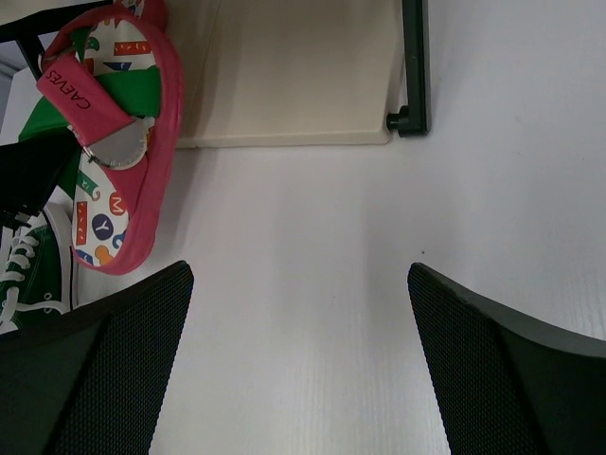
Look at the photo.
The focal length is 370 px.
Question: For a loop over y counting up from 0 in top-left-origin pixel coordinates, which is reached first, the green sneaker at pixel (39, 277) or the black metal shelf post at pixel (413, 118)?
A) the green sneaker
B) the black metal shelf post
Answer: B

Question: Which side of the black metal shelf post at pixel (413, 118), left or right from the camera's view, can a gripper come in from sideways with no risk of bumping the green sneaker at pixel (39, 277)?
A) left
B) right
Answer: B

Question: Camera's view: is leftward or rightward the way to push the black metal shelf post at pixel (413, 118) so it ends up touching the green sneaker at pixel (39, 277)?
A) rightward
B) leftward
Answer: B

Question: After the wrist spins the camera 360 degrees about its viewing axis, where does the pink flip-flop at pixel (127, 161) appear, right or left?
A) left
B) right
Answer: A

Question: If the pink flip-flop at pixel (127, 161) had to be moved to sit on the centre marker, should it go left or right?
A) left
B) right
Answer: B

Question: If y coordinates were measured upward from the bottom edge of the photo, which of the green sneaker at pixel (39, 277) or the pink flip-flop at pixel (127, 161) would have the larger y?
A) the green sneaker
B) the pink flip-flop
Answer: B

